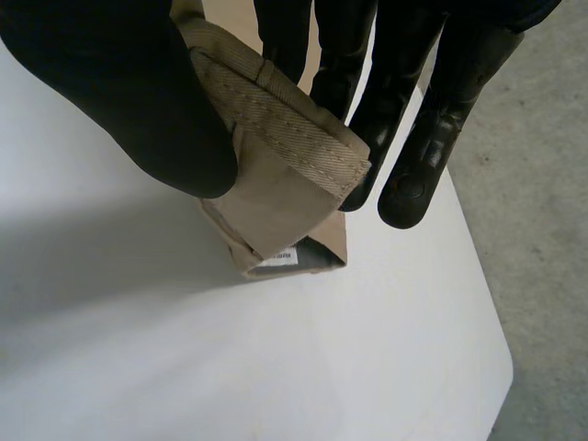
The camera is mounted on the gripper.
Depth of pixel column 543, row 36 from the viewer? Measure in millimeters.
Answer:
Around 639 millimeters.
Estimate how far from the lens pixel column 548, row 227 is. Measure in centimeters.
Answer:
Estimated at 67.8 centimeters.
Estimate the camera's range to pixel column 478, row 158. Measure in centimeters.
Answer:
It's about 73.9 centimeters away.
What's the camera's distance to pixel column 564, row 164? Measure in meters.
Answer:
Estimated at 0.647 meters.
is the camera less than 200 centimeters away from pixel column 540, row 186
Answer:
yes
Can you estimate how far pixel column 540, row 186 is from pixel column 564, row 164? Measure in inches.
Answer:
Roughly 2.0 inches.
